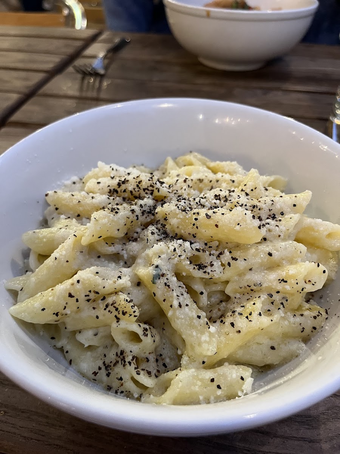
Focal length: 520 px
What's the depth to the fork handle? About 0.801 metres
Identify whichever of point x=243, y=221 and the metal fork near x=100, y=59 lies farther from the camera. The metal fork near x=100, y=59
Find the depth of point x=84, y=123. About 0.556 metres
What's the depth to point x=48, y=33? About 0.852 metres
